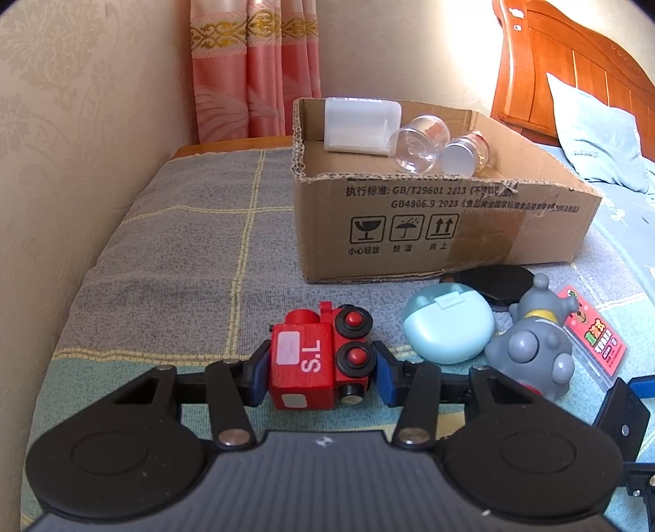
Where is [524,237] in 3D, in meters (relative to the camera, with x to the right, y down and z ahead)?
(0.147, -0.028, 0.189)

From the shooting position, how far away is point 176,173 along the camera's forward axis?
1.057 feet

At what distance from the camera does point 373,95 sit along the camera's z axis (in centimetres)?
94.8

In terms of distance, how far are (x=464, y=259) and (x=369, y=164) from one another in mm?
166

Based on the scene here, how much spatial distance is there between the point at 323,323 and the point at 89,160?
267 mm

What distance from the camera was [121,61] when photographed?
0.726 ft

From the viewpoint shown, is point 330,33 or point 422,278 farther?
point 330,33

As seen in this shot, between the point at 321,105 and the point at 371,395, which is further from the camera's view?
the point at 321,105

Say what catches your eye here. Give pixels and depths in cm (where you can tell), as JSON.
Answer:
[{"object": "pink-labelled refill pack", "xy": [594, 332]}, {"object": "mint-green clamshell case", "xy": [448, 323], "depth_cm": 15.6}, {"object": "clear jar", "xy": [420, 143]}, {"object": "red toy train", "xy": [319, 360], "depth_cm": 12.6}, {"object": "white plastic container", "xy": [360, 125], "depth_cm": 30.3}, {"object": "patchwork bed cover", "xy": [172, 254], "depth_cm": 21.4}]

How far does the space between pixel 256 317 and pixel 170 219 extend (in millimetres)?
139

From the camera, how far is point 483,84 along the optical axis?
0.90 meters

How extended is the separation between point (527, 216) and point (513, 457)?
0.18 meters

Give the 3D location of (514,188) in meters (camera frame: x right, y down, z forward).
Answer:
(0.119, -0.055, 0.159)

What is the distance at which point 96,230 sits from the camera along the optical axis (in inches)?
9.05

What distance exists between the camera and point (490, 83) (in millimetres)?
896

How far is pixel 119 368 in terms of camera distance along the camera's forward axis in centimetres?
14.7

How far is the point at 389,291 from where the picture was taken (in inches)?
7.69

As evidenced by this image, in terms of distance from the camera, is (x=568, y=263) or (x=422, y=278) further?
(x=568, y=263)
